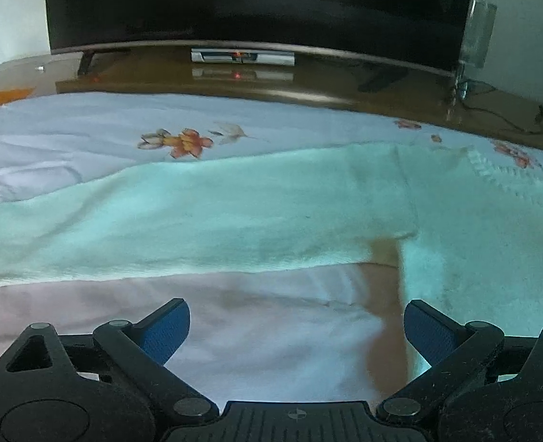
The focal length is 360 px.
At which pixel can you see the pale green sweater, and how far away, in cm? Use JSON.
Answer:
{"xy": [465, 231], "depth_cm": 24.5}

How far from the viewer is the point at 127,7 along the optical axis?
0.797 meters

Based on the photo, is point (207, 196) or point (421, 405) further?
point (207, 196)

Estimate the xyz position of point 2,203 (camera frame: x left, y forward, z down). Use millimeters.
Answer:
(231, 243, -14)

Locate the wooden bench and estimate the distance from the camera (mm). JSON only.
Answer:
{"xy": [345, 87], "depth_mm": 768}

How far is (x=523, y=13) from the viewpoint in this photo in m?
0.756

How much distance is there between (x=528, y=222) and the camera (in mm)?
258

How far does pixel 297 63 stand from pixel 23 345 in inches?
35.69

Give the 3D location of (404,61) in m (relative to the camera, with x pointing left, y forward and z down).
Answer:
(-0.316, 0.761, -0.387)

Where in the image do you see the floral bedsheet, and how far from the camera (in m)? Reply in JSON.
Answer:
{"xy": [57, 154], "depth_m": 0.305}

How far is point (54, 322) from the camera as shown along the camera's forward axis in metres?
0.169

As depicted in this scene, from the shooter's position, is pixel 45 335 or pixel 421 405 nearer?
pixel 421 405

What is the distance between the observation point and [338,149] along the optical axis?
33.3 cm

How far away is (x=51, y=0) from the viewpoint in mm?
792

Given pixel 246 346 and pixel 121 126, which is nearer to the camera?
pixel 246 346

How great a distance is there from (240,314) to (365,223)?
4.49 inches

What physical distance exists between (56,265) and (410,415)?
0.219 metres

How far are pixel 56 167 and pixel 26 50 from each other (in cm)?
142.1

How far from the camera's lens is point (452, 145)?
0.372 m

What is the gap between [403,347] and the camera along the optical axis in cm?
17.1
